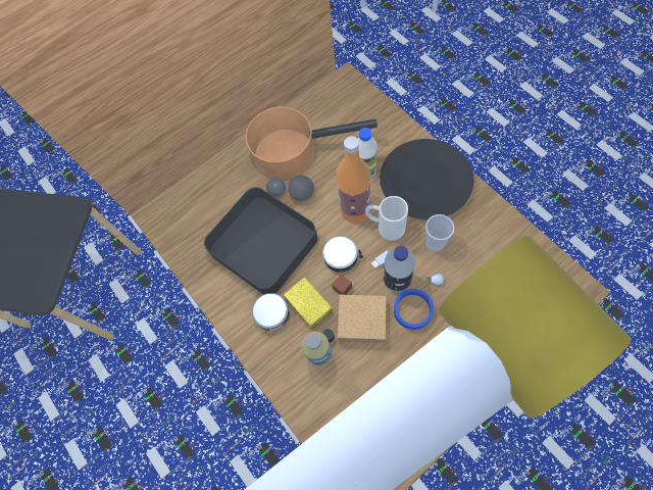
From the lens, the cup at (x=439, y=231) is about 4.0 ft away.
The Euclidean distance from the cup at (x=439, y=231) to the bottle at (x=398, y=270) measures 0.7 ft.
Looking through the camera, the bottle at (x=398, y=270) is about 3.5 ft away.
The surface at (x=404, y=189) sits 4.3 ft from the camera.
The photo places the surface at (x=179, y=311) at a depth of 7.0 ft.
